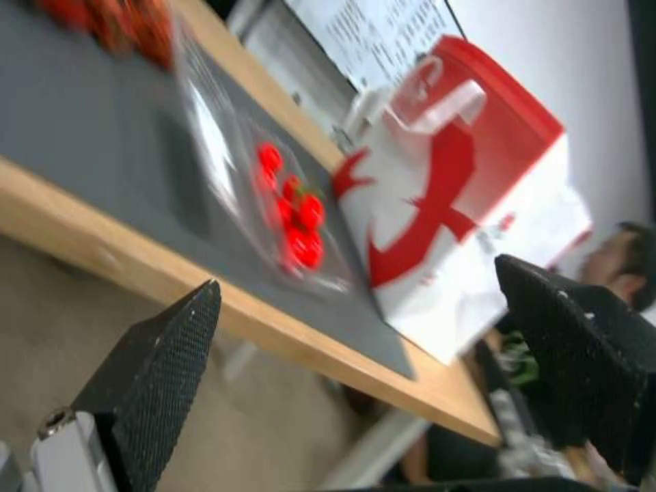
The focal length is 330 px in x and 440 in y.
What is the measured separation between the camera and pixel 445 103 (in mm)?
443

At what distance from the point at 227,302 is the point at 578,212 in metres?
0.499

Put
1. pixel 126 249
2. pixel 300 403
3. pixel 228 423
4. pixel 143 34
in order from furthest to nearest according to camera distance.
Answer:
1. pixel 300 403
2. pixel 228 423
3. pixel 143 34
4. pixel 126 249

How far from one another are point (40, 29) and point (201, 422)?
1027mm

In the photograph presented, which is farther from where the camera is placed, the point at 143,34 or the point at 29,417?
the point at 29,417

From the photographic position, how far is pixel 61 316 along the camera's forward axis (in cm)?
91.9

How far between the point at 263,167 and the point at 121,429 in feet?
1.144

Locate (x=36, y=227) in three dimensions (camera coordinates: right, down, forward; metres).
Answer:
(-0.148, -0.008, 0.167)

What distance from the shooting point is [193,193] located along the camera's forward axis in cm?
26.7

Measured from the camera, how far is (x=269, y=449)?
1.232m

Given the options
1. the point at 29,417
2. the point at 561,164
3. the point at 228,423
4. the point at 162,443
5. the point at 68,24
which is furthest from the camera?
the point at 228,423

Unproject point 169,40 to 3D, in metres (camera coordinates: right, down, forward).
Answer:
(-0.161, -0.159, 0.337)

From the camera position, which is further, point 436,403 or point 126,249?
point 436,403

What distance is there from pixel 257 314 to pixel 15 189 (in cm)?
14.8

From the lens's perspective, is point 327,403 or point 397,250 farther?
point 327,403

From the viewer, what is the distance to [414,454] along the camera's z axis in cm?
126.1

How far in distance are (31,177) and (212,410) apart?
3.587 ft

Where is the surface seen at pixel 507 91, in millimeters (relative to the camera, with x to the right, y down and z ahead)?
(234, -155, 434)

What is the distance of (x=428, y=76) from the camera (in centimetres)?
53.8

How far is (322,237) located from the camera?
1.373 ft

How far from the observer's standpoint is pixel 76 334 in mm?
929

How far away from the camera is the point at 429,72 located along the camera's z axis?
0.539 meters

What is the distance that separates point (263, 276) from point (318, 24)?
2.570 metres
